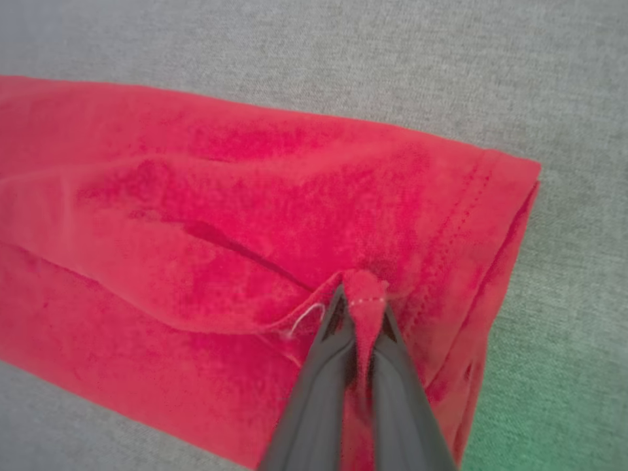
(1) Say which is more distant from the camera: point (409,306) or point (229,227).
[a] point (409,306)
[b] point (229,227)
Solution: b
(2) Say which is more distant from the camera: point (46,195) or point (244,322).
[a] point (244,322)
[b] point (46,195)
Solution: b
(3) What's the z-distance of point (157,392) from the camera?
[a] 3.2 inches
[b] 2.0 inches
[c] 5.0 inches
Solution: c
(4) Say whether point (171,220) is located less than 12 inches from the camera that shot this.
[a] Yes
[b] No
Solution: a
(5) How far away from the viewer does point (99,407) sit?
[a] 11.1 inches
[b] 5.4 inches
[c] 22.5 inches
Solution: b
